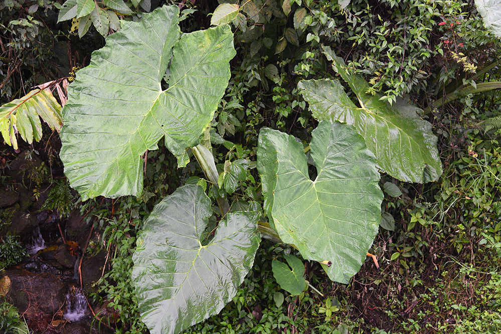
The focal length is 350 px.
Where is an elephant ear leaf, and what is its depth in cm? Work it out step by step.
Location: (141, 100)
Edge pixels: (70, 183), (219, 25)
Size in pixels = √((219 − 70)² + (183 − 25)²) = 217 px
True size ≈ 86.7 cm
Distance from the camera = focal length × true size ÷ size in pixels = 350 × 86.7 ÷ 217 = 139.8 cm
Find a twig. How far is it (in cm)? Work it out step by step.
Location: (82, 256)
Edge pixels: (80, 287), (92, 224)
Size in pixels = √((92 − 80)² + (287 − 224)²) = 64 px
True size ≈ 47.8 cm
Distance from the camera = focal length × true size ÷ size in pixels = 350 × 47.8 ÷ 64 = 261.4 cm
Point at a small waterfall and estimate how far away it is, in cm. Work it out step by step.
Location: (75, 304)
Edge pixels: (74, 321), (75, 288)
Size in pixels = √((75 − 74)² + (321 − 288)²) = 33 px
True size ≈ 23.2 cm
Distance from the camera = focal length × true size ÷ size in pixels = 350 × 23.2 ÷ 33 = 246.1 cm
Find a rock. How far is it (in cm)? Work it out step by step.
Location: (36, 292)
Edge pixels: (5, 273), (65, 301)
Size in pixels = √((65 − 5)² + (301 − 273)²) = 66 px
True size ≈ 45.5 cm
Distance from the camera = focal length × true size ÷ size in pixels = 350 × 45.5 ÷ 66 = 241.3 cm
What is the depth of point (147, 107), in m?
1.408
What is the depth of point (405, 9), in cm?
170.7
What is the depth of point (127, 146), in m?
1.327
